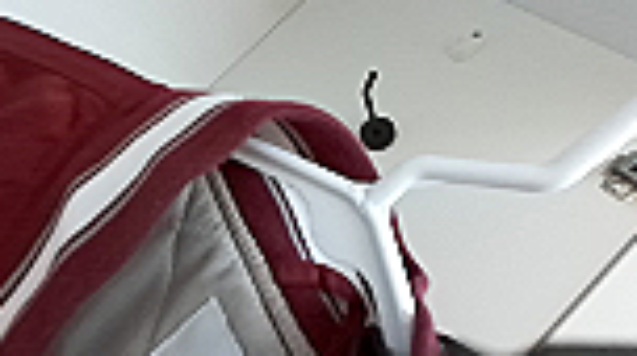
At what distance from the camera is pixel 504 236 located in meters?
0.36

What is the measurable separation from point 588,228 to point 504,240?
2.99 inches

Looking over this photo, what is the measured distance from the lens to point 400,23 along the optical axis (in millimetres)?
498

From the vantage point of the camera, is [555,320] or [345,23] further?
[345,23]

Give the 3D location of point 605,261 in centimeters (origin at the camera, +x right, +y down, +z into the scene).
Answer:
(26.1, 7.6, 33.4)

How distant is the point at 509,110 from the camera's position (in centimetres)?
41.4

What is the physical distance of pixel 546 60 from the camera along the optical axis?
42.5cm

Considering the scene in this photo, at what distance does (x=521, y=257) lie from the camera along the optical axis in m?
0.35

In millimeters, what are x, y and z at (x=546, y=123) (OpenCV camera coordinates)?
(245, -58, 398)

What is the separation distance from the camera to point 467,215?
1.254ft

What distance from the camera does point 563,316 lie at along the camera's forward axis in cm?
32.3

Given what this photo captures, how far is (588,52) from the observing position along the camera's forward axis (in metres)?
0.42

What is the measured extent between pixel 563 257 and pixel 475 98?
7.62 inches

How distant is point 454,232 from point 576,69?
234 millimetres

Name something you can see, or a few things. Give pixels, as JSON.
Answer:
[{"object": "hanger", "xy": [484, 173]}, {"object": "maroon collar", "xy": [73, 144]}]

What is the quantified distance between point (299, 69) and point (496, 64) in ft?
0.80

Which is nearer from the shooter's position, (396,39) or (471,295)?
(471,295)
